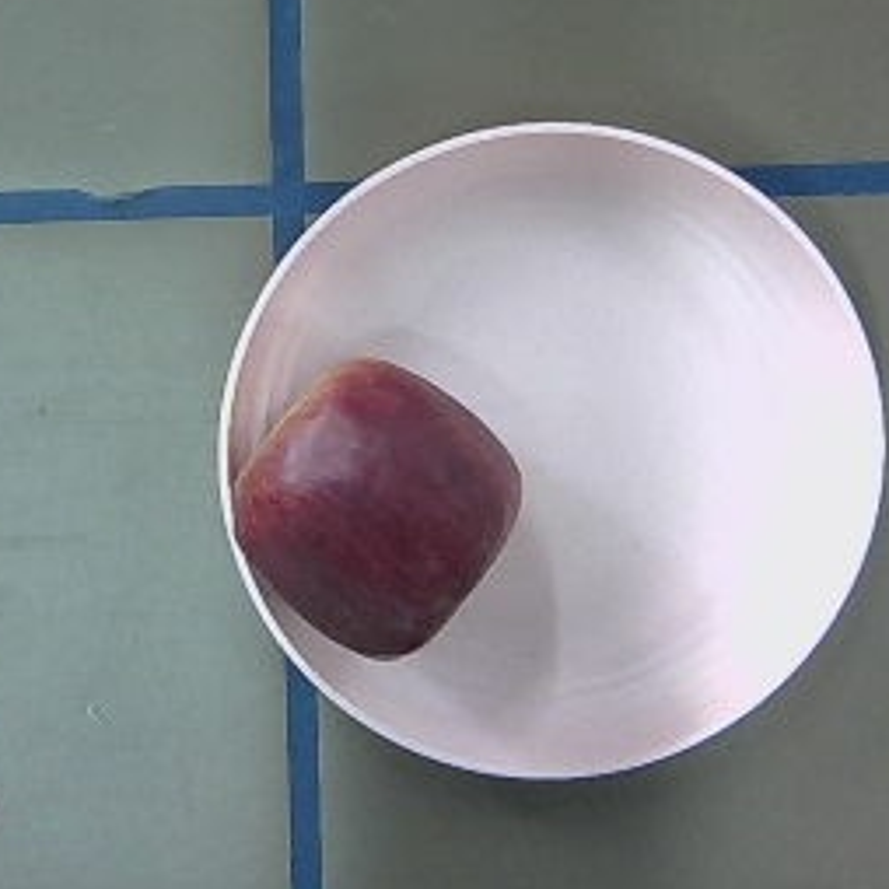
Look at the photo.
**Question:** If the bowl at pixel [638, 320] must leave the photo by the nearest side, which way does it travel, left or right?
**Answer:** Right

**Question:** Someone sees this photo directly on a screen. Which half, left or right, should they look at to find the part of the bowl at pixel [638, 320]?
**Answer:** Right

